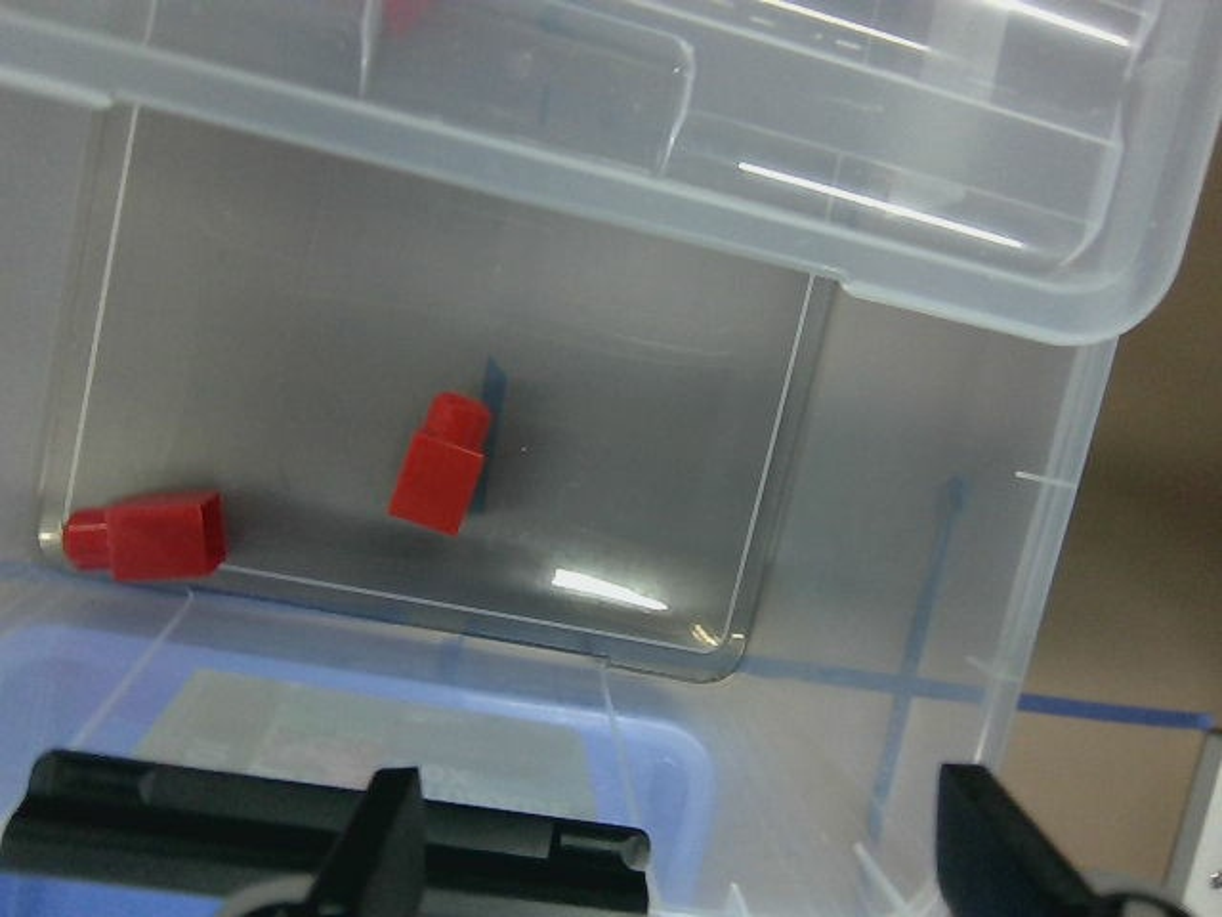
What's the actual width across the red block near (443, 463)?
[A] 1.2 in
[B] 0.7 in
A
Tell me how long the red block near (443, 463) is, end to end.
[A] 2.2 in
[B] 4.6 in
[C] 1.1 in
A
